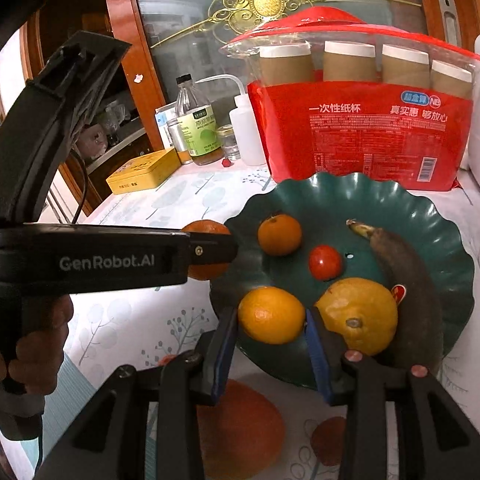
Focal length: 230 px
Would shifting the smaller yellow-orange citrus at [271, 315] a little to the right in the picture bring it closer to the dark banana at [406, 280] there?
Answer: yes
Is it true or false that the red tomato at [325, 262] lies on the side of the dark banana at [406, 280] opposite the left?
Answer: false
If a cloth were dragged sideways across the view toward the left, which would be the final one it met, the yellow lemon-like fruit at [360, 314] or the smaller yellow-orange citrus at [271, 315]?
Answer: the smaller yellow-orange citrus
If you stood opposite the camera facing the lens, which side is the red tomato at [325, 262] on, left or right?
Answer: left
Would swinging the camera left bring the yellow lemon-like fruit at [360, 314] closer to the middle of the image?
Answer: no
